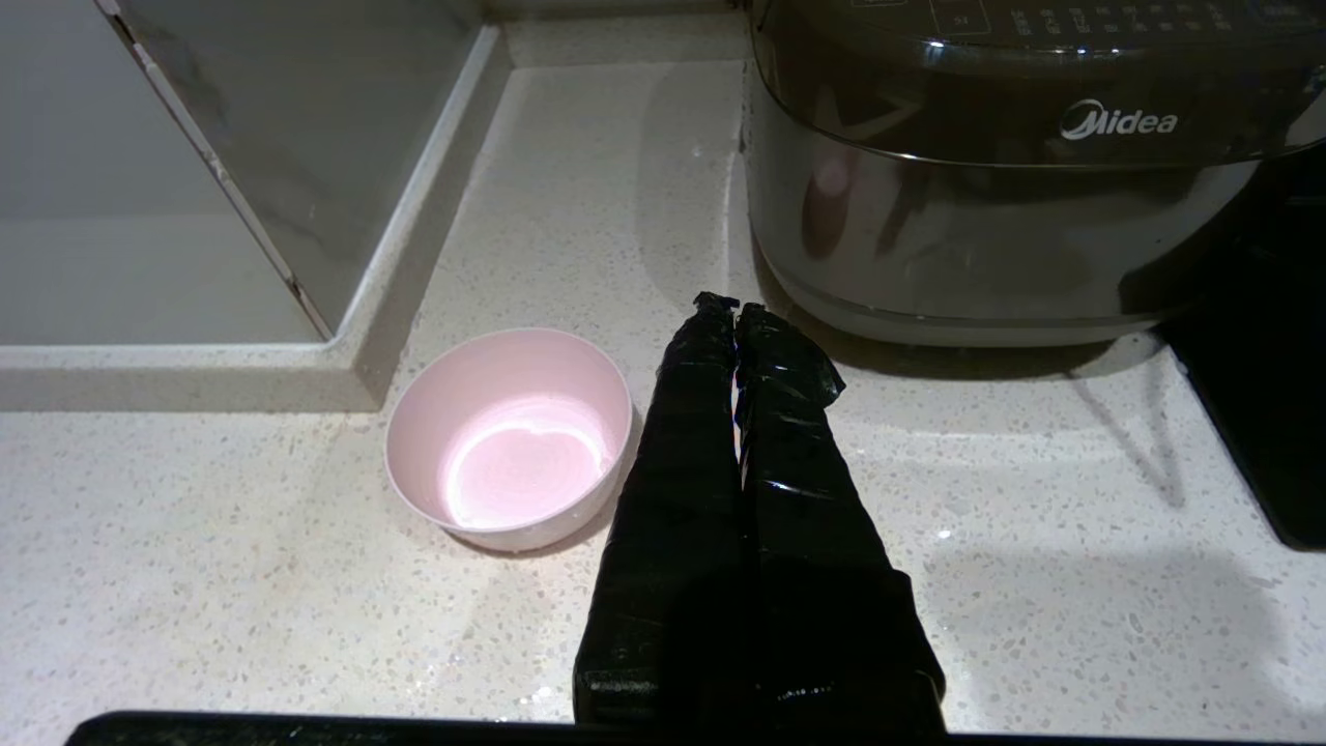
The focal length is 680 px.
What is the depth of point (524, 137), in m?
0.555
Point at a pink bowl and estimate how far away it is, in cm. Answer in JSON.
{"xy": [509, 431], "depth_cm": 36.8}
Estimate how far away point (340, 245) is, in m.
0.371
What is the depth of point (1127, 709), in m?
0.274
